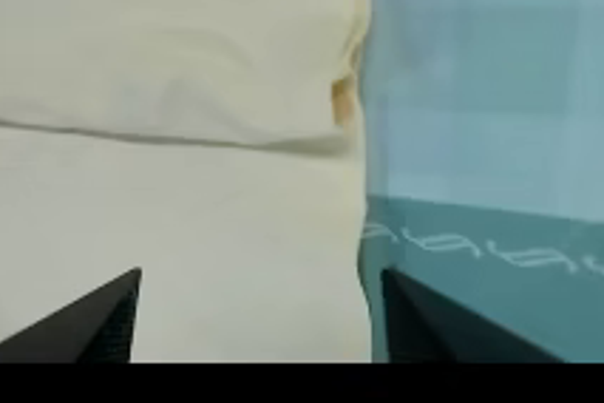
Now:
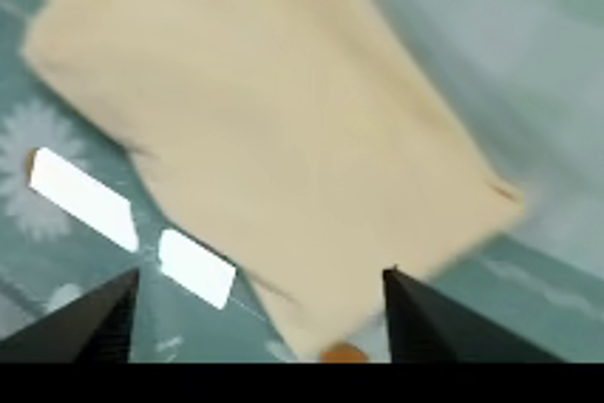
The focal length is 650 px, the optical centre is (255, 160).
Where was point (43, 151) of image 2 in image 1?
out of view
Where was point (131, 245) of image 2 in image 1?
out of view
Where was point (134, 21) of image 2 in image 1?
out of view
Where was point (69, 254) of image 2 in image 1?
out of view
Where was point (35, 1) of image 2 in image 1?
out of view
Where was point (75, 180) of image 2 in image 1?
out of view
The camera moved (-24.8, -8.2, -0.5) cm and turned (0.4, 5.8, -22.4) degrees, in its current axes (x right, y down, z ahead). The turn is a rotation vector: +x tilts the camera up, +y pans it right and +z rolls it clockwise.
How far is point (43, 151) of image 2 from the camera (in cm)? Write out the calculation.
Same point in image 1: out of view, so can't triangulate
Depth ≈ 55.9 cm
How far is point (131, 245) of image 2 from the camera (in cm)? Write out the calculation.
Same point in image 1: out of view, so can't triangulate
Depth ≈ 52.7 cm
